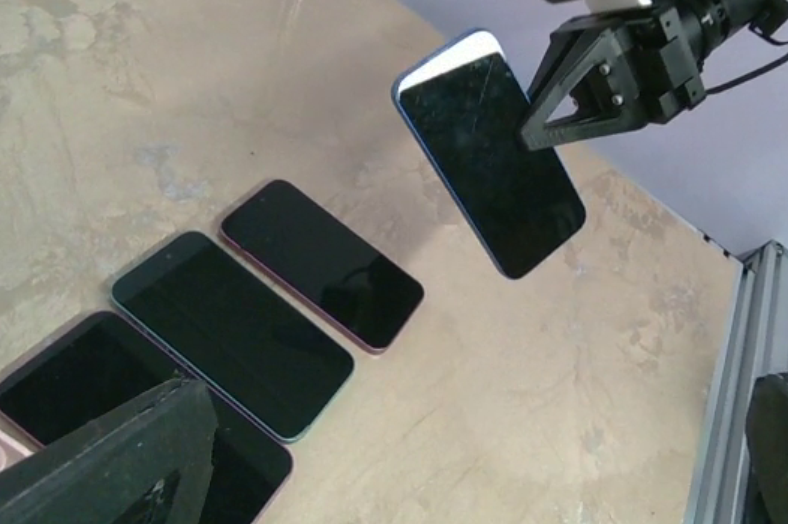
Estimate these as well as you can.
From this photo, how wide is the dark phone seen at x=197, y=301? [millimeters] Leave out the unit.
68
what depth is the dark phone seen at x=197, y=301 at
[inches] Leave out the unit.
14.3
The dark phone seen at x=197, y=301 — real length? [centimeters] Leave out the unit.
14.5
